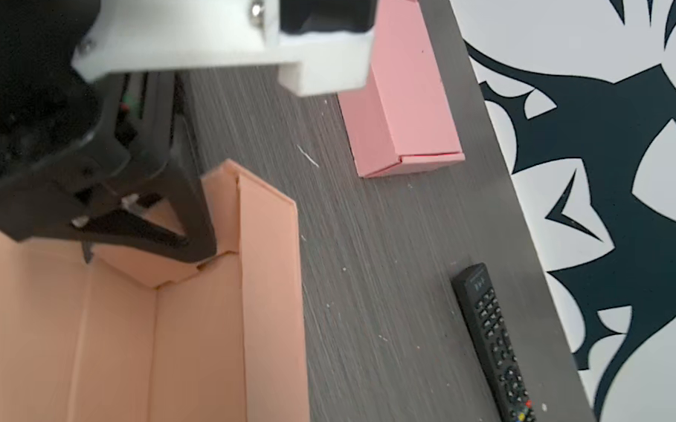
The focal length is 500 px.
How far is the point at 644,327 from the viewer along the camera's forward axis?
1.971 ft

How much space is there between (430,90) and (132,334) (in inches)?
12.35

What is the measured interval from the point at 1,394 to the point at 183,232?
0.10 m

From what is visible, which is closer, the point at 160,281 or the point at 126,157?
the point at 126,157

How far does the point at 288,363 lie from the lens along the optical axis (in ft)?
0.59

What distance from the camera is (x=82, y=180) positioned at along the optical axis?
133mm

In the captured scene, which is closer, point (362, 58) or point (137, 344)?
point (362, 58)

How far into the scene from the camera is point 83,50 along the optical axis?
0.14 metres

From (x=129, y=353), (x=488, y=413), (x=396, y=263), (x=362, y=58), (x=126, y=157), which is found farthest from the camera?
(x=488, y=413)

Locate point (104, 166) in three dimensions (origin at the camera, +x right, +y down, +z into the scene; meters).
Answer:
(-0.063, -0.011, 0.131)

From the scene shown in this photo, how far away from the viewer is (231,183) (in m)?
0.20

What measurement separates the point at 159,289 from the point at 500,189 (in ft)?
1.42

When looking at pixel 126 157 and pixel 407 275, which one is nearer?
pixel 126 157

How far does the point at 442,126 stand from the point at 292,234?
0.28 m

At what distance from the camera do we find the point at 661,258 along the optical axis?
1.901 ft

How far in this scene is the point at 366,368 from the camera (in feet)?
1.20

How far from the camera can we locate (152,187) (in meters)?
0.16

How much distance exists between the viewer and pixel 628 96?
573mm

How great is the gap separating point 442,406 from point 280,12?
355 millimetres

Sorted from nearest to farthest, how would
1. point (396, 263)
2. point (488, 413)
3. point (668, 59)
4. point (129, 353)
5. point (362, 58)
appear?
point (362, 58) → point (129, 353) → point (396, 263) → point (488, 413) → point (668, 59)

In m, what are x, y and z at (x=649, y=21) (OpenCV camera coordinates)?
(0.333, -0.192, 0.549)

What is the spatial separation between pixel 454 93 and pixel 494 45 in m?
0.13

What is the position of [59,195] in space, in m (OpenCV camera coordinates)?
(-0.082, -0.005, 0.142)
